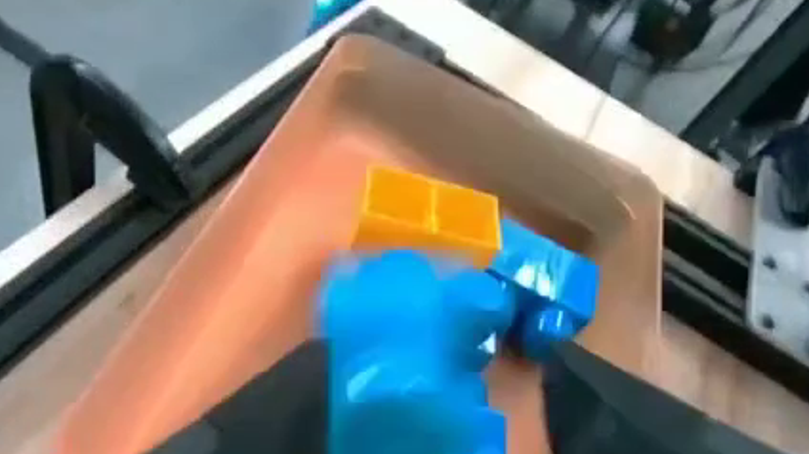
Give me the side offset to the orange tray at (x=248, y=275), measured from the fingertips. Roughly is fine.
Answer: Something like 7 cm left.
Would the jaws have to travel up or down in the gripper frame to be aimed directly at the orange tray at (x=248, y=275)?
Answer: Move down.
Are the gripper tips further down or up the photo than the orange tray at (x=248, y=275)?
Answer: The gripper tips are further down in the photo.
